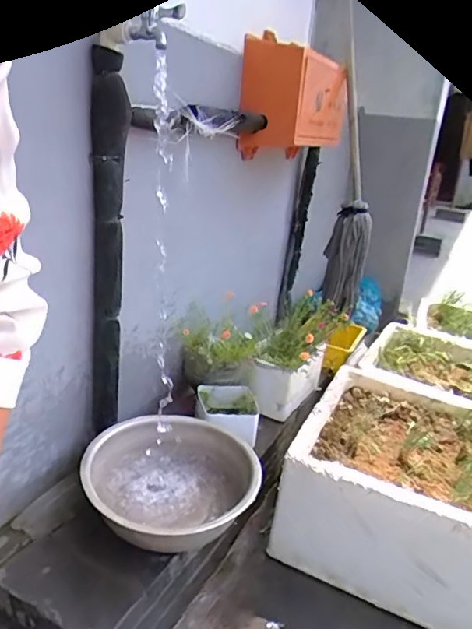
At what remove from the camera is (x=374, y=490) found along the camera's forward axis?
1.034 metres

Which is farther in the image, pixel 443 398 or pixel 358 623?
pixel 443 398

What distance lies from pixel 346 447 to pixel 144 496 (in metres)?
0.509

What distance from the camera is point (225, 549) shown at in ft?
4.027

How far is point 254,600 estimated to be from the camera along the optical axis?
3.701 feet

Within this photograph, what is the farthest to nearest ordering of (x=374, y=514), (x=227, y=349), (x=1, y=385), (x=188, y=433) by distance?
(x=227, y=349) > (x=188, y=433) > (x=374, y=514) > (x=1, y=385)

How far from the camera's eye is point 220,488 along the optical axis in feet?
3.508

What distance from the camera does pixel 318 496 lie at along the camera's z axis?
1099mm

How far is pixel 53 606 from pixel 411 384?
108.5 cm

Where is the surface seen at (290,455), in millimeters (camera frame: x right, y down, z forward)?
(121, 313, 1110)

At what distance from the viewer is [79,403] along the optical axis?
3.573 feet

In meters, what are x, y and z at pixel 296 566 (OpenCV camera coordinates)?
(0.140, 0.586, 1.167)

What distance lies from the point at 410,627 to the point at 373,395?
59.7 centimetres

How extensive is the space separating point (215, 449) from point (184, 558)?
238mm

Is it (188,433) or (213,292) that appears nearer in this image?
(188,433)

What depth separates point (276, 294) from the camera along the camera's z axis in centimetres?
209.1

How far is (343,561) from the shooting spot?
1.101 meters

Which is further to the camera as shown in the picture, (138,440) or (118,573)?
(138,440)

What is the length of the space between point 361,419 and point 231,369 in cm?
38.0

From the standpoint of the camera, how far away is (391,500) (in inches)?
39.87

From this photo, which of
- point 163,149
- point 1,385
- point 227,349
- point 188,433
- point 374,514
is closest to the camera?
point 1,385

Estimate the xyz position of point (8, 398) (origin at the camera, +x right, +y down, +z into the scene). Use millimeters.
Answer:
(-145, 53, 320)

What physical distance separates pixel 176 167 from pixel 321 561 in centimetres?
95.2
